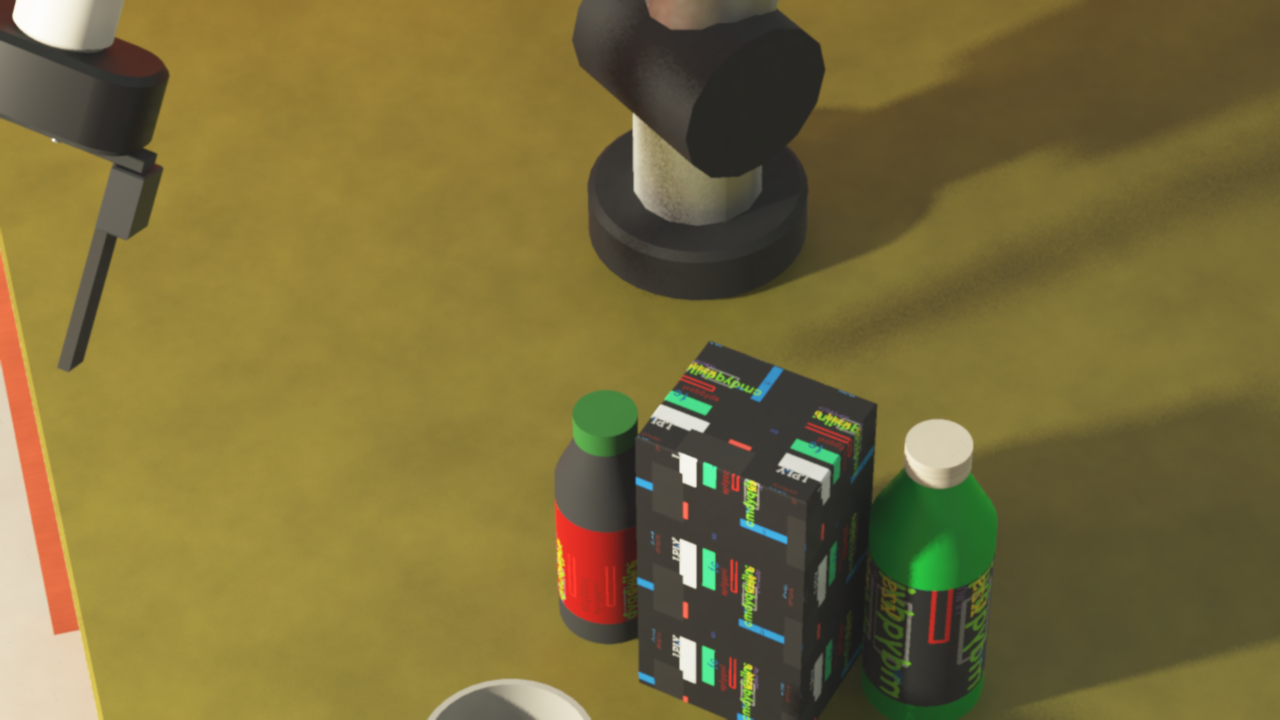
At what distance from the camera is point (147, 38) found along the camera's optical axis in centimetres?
200.9

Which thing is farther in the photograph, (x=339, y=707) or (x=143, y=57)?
(x=339, y=707)

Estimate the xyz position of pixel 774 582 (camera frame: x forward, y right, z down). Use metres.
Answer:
(1.565, 0.060, 0.099)

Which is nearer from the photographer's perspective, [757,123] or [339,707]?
[339,707]

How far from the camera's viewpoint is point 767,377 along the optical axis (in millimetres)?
1573

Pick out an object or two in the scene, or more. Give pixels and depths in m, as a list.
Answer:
- box (752, 538): 1.553 m

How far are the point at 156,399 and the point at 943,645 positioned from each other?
0.448 metres

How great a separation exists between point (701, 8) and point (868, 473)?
288mm

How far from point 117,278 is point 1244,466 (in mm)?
599

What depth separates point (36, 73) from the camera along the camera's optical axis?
5.013 feet

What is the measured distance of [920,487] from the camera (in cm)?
155.8

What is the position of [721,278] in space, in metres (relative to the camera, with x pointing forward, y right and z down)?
(1.837, 0.043, -0.043)

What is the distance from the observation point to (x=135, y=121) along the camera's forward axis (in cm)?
153.6

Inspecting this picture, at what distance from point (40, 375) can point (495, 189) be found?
0.271m

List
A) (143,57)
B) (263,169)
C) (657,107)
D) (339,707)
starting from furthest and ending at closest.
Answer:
(263,169) > (657,107) > (339,707) > (143,57)

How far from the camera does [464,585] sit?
171.2cm

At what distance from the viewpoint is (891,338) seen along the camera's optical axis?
1831 mm

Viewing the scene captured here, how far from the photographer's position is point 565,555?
1.655 metres
